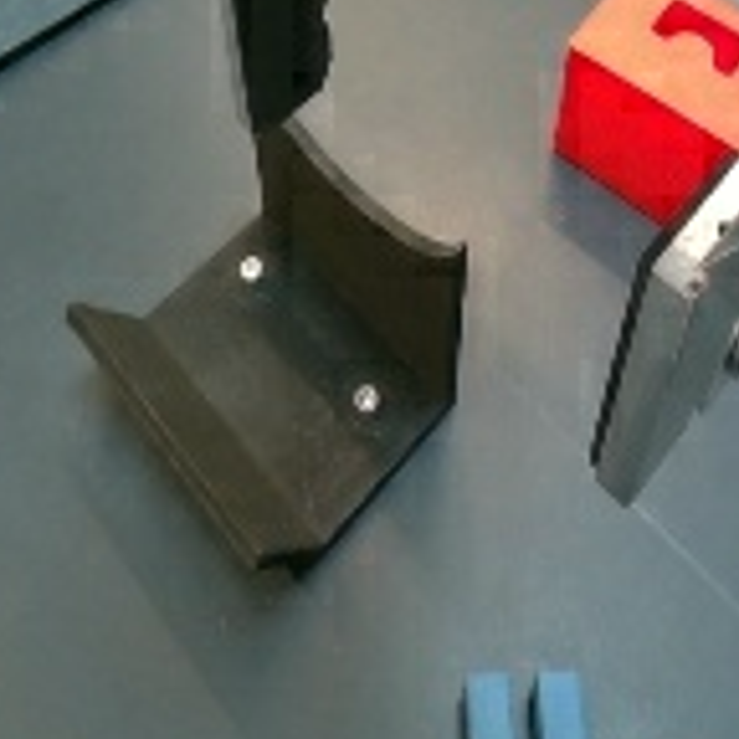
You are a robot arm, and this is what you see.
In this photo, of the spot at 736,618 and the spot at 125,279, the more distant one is the spot at 125,279.
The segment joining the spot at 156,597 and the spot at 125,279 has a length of 12.5 centimetres.
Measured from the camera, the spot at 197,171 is 41.1 centimetres away.
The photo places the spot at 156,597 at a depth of 30.8 centimetres.
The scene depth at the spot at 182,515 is 32.4 centimetres.
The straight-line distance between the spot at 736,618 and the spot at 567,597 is 6.4 centimetres.
